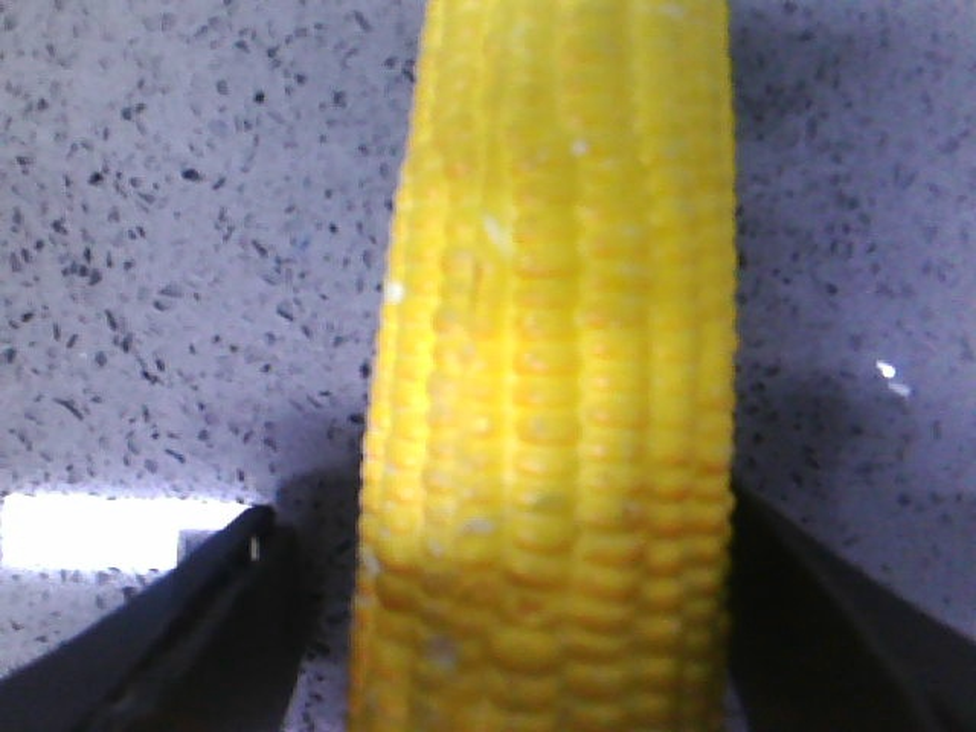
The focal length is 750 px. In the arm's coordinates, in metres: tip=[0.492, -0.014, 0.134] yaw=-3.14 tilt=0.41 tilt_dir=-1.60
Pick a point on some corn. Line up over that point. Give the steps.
Corn: at (549, 382)
Where the gripper would land: (502, 554)
Error right in the image ≈ 0.006 m
Error up in the image ≈ 0.026 m
Image right, in the arm's axes = (cos(yaw), sin(yaw)) = (cos(-3.14), sin(-3.14)) = (-1.000, -0.002)
Image up, in the arm's axes = (-sin(yaw), cos(yaw)) = (0.002, -1.000)
Move = error right × image right + error up × image up = 0.006 × (-1.000, -0.002) + 0.026 × (0.002, -1.000) = (-0.006, -0.026) m
New position = tip + move = (0.492, -0.014) + (-0.006, -0.026) = (0.486, -0.040) m
Distance to move = √((-0.006)² + (-0.026)²) = 0.027 m
Lined up before moving (within 0.02 m)? 0.027 ≥ 0.02, so no
